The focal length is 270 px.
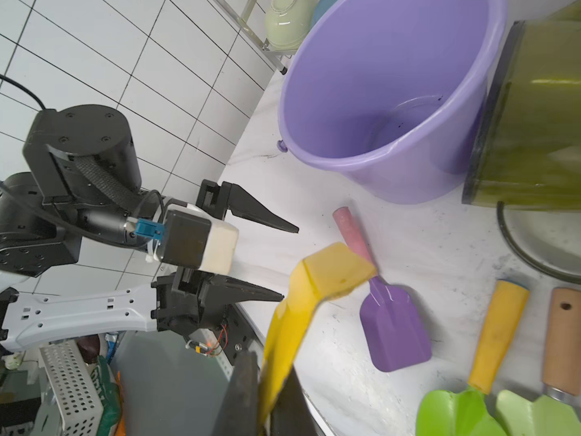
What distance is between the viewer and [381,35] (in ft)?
1.110

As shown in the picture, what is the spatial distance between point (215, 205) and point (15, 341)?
32.9 cm

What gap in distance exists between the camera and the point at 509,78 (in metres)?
0.248

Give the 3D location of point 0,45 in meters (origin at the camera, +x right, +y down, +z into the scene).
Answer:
(-0.486, -0.269, 0.400)

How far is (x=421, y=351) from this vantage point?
32.0 centimetres

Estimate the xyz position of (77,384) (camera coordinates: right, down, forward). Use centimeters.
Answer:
(-51.6, 37.4, 61.7)

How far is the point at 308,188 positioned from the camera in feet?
1.647

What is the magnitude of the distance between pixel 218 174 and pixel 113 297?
0.424 m

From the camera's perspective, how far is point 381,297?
1.205 ft

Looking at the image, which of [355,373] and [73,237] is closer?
[73,237]

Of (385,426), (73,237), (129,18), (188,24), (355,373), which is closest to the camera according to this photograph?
(73,237)

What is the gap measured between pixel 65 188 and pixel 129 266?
1.950 feet

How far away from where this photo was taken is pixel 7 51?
407 millimetres

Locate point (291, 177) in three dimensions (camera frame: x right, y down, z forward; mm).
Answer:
(-1, -75, 537)

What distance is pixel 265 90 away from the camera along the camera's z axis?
0.678 metres

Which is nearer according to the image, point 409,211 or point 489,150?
point 489,150

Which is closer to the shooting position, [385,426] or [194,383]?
[385,426]

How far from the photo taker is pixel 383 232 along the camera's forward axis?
398 millimetres

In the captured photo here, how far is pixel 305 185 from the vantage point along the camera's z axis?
1.672 ft

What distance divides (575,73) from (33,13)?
0.716m

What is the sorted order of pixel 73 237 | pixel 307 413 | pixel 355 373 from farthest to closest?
pixel 355 373 → pixel 73 237 → pixel 307 413

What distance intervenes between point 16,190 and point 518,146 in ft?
1.396

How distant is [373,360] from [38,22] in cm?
71.6
